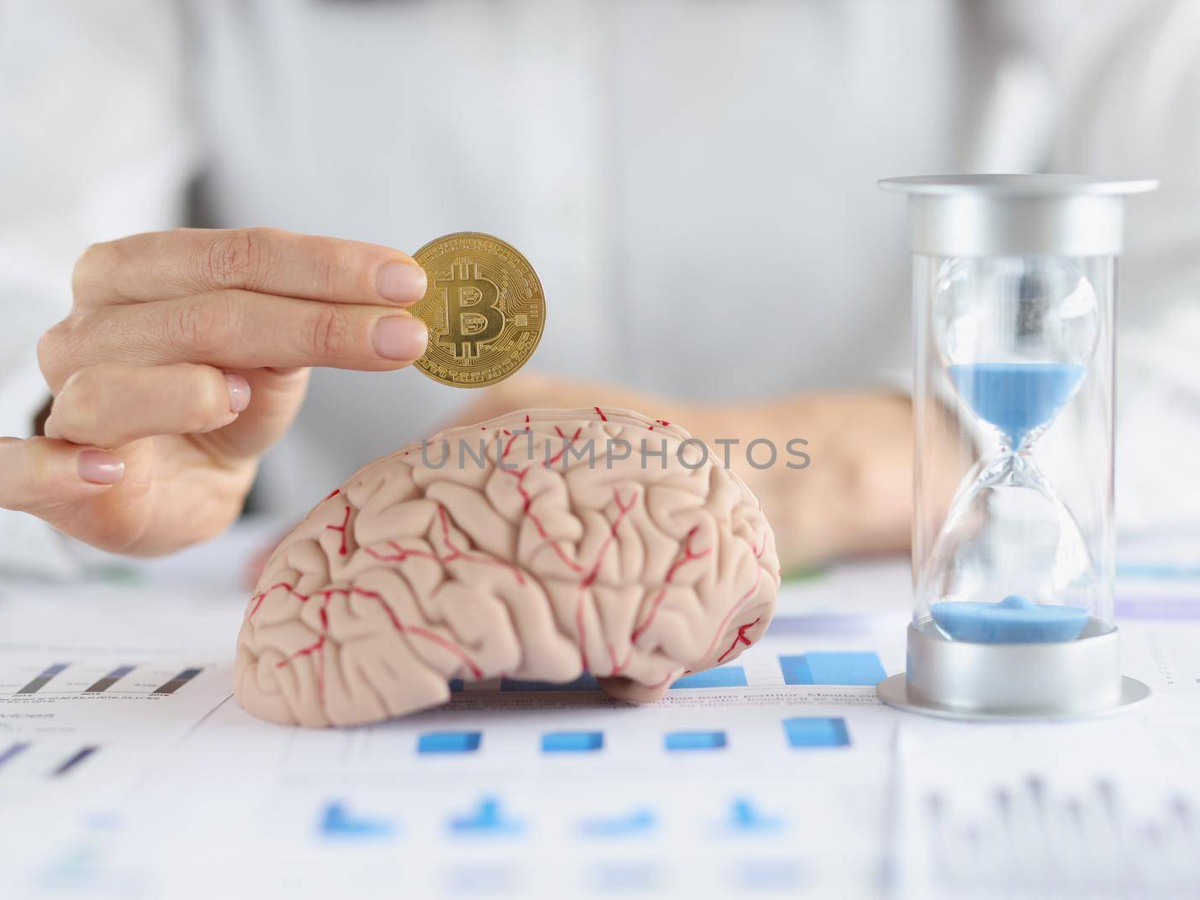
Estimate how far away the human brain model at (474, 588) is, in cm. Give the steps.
Opposite edges: (244, 612), (779, 568)
Physical size ≈ 12.5 cm
Size in the image = √((779 - 244)² + (612 - 568)²) = 537 px
Focal length ≈ 3260 px
Distance = focal length × physical size / size in the image = 3260 × 12.5 / 537 = 75.9 cm
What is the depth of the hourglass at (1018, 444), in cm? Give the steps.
Opposite edges: (1018, 174), (1018, 717)
Physical size ≈ 12.8 cm
Size in the image = 717 - 174 = 543 px
Distance = focal length × physical size / size in the image = 3260 × 12.8 / 543 = 76.8 cm
